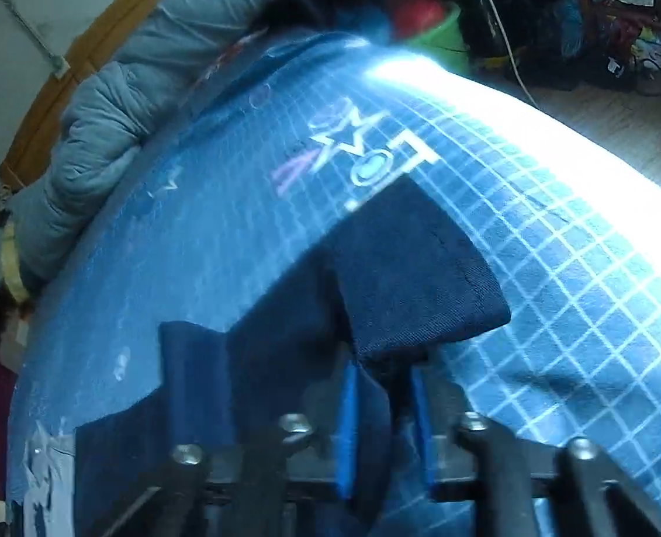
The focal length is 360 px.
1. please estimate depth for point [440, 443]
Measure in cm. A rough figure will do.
7 centimetres
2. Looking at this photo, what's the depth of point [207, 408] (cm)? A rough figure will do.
18 centimetres
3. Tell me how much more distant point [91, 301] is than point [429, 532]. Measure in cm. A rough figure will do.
42 centimetres
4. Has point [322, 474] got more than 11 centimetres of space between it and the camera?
no
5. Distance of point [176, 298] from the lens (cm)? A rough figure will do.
31 centimetres
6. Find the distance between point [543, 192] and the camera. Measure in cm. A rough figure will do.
14 centimetres
